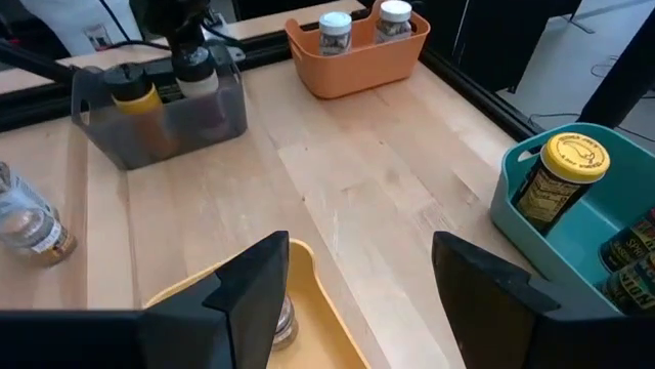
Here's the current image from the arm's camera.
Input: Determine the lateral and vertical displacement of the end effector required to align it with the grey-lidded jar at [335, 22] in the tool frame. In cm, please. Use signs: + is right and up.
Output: (-0.4, +10.6)
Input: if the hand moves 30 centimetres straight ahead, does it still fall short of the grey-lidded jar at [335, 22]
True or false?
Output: true
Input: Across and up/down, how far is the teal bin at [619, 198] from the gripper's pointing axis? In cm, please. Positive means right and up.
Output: (+29.7, -7.9)
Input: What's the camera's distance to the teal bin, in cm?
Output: 34.9
